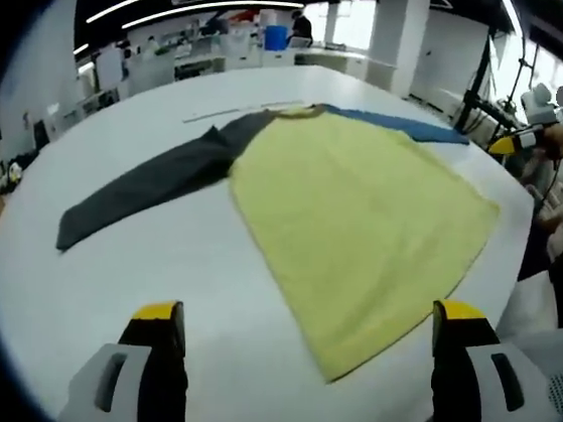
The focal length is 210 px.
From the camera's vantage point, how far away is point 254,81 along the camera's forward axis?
653mm

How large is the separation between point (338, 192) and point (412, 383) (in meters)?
0.213

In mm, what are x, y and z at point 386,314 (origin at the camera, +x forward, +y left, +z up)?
(144, -83, -85)

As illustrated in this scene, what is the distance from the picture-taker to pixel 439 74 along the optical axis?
2.888 meters

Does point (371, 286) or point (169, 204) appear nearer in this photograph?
point (371, 286)

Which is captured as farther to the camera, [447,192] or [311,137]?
[311,137]

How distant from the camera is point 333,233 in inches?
7.95

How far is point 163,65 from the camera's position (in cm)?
121.5

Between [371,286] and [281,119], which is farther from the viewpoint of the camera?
[281,119]

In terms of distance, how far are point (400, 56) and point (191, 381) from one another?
4.591 meters

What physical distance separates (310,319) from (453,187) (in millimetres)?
303

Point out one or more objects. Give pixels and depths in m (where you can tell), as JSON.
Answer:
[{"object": "white table", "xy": [127, 279]}, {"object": "dark grey sleeve", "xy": [147, 183], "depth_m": 0.252}, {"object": "blue sleeve", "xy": [409, 126], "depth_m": 0.417}, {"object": "thin pale strip", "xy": [228, 112], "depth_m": 0.427}]

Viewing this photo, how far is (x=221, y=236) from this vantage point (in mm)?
201

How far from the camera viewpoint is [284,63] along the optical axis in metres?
2.024

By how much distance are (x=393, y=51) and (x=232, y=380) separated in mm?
4631

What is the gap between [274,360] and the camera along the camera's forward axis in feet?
0.410

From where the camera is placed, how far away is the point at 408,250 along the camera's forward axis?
18.6cm

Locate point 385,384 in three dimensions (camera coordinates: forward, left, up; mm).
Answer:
(104, -71, -128)
